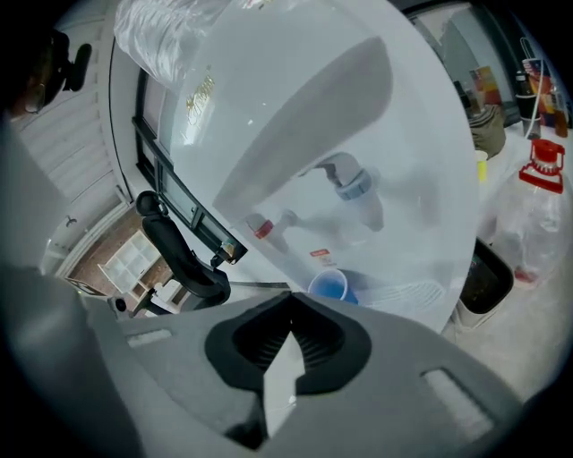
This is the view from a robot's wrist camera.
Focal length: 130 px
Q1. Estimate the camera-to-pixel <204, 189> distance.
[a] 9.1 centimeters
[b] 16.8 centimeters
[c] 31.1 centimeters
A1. [b] 16.8 centimeters

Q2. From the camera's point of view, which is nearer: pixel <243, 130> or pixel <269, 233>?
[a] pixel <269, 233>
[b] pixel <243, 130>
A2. [b] pixel <243, 130>

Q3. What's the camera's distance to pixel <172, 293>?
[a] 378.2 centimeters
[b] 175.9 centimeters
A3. [b] 175.9 centimeters

